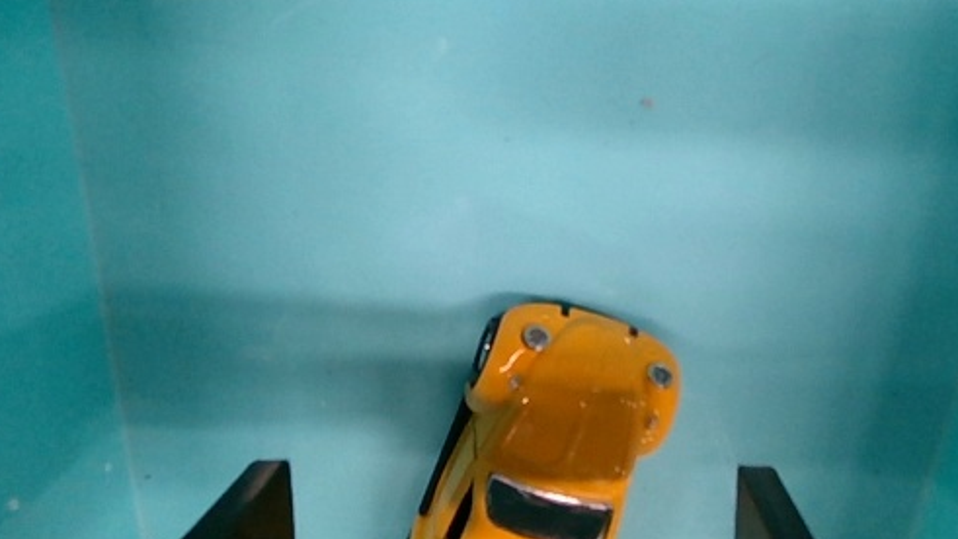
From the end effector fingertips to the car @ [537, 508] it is 0.3 in.
